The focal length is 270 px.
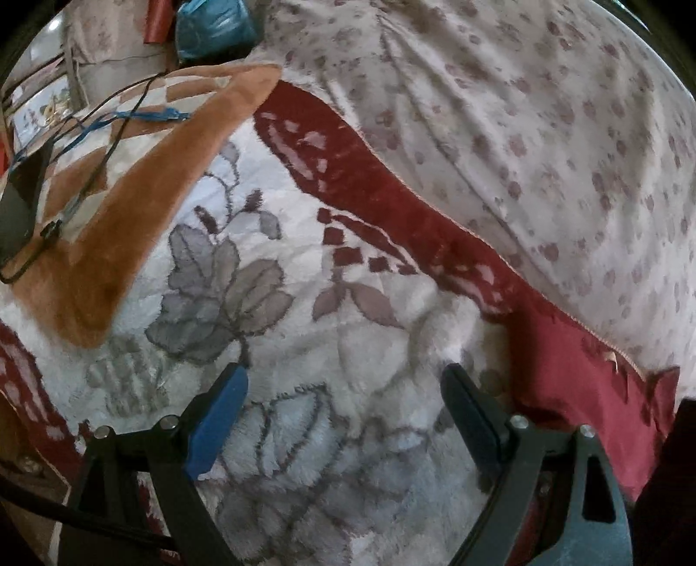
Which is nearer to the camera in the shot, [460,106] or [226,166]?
[226,166]

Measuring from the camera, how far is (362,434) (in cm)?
14.7

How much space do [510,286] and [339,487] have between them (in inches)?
10.96

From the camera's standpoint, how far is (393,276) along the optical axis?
0.250 meters

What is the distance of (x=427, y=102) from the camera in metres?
0.275

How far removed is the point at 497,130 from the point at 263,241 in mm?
315

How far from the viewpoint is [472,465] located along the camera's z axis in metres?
0.138

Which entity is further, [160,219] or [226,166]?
[226,166]

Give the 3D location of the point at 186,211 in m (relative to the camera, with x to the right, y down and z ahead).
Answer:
(-0.123, -0.062, 0.176)

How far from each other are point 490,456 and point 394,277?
0.646 feet

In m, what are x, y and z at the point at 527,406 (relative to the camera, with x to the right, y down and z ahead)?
(0.133, 0.083, 0.148)

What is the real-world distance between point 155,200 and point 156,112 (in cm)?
12.1

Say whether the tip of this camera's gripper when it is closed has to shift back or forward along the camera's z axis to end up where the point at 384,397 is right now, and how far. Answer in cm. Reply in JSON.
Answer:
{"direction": "forward", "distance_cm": 3.3}

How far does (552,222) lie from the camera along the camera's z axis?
0.840 feet

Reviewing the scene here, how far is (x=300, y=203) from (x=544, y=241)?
302 millimetres

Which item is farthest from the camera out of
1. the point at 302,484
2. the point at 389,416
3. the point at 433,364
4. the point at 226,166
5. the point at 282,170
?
the point at 282,170

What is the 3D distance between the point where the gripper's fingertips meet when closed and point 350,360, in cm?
5.6

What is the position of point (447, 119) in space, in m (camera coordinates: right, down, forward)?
(0.132, -0.222, 0.273)

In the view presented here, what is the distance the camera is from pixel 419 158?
30.8 centimetres

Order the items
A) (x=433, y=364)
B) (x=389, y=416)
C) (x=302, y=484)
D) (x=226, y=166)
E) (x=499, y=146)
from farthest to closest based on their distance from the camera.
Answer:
(x=499, y=146) > (x=226, y=166) > (x=433, y=364) > (x=389, y=416) > (x=302, y=484)

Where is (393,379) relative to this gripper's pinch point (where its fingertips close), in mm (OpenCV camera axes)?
(34, 25, 43)

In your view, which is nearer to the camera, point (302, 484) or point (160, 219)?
point (302, 484)

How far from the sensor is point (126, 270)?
0.456 feet

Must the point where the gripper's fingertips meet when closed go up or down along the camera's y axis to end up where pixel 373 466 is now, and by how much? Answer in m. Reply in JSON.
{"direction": "down", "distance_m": 0.065}

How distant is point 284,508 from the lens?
11.1cm

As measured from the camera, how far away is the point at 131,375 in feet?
0.484

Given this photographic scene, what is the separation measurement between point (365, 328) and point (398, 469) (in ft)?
0.354
